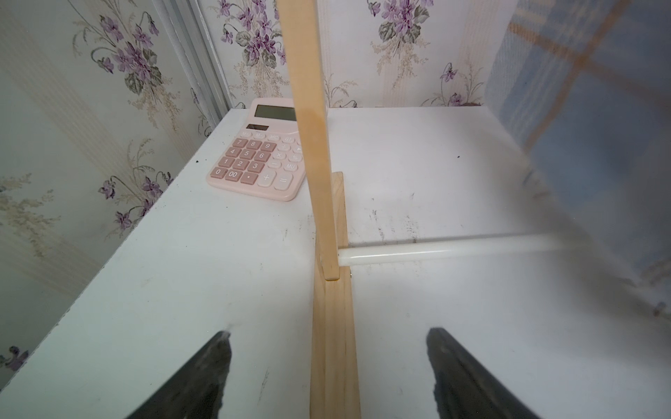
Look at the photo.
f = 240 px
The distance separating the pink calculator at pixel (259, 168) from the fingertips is 0.22 m.
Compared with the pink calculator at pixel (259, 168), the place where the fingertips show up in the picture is lower.
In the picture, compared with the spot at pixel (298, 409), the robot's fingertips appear higher.
